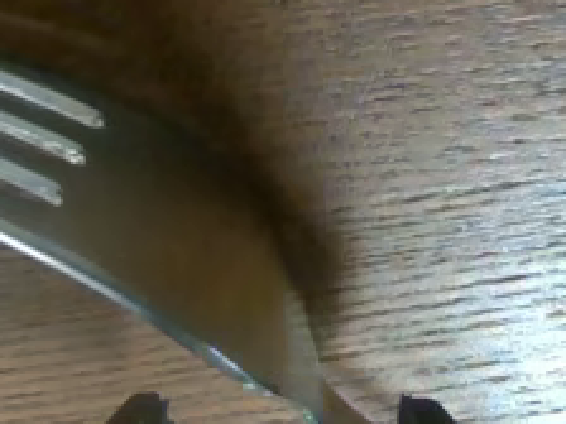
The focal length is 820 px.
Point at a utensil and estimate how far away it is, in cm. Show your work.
Location: (34, 160)
Edge pixels: (52, 267), (140, 113)
Apparent size = √((140 − 52)² + (267 − 113)²) = 177 px
True size ≈ 2.0 cm
Depth = focal length × true size ÷ apparent size = 820 × 2.0 ÷ 177 = 9.3 cm
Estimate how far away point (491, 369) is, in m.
0.112
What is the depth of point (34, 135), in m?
0.088
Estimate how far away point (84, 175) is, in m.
0.088
